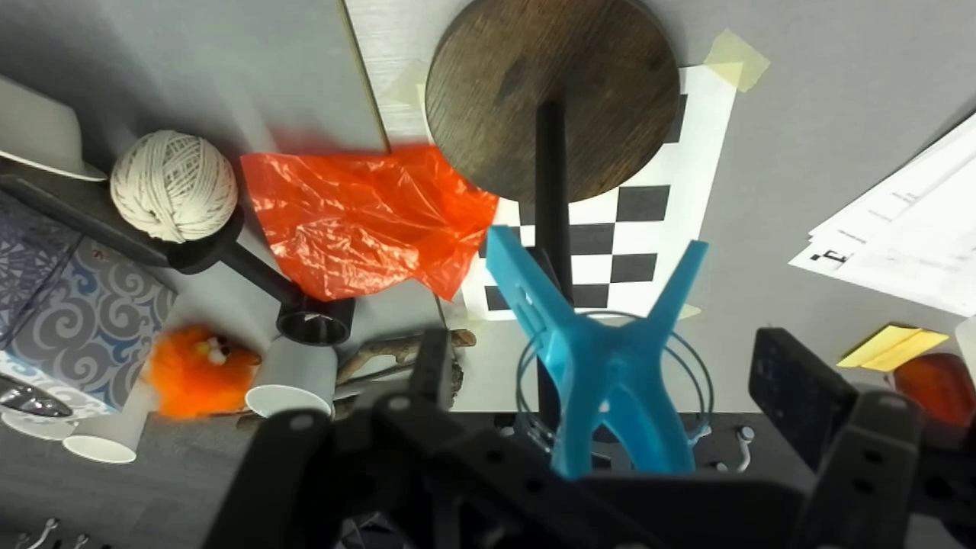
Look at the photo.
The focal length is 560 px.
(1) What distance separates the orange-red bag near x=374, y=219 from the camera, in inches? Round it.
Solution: 18 in.
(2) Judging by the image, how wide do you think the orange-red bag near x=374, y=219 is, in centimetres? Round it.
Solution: 19 cm.
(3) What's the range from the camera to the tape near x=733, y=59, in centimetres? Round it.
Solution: 36 cm.
